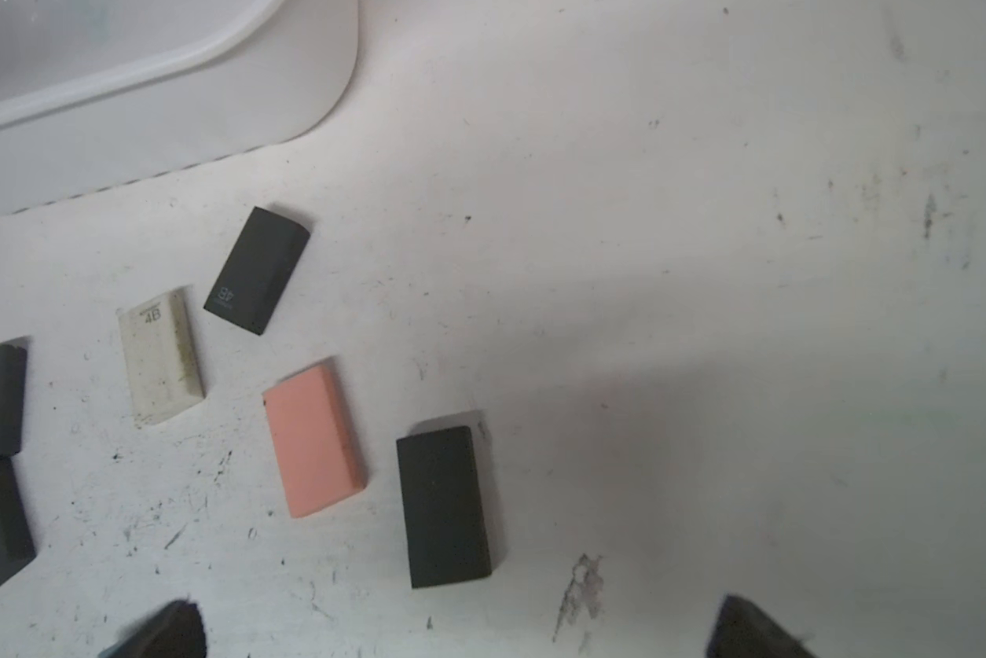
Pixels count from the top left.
Suppose the black eraser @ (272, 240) moved straight down the image without any sideways drift. Would it end up in the left half of the frame?

yes

Panning which way, left or right, would be sensible if you want the black eraser centred in the shot?

left

